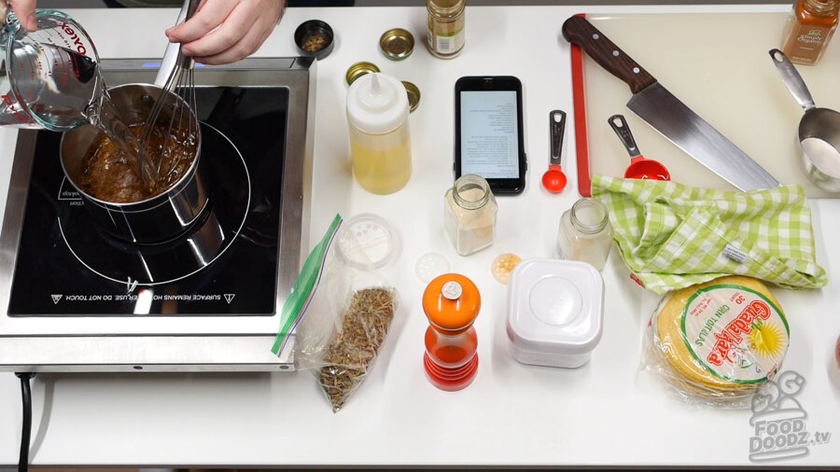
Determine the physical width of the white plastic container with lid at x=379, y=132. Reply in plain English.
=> Around 5.3 centimeters across.
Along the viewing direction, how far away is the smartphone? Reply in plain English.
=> Somewhere near 112.2 centimeters.
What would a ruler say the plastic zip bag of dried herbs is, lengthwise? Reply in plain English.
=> Estimated 17.4 centimeters.
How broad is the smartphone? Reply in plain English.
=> I'd estimate 6.8 centimeters.
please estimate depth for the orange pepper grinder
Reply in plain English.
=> It's about 93.3 centimeters away.
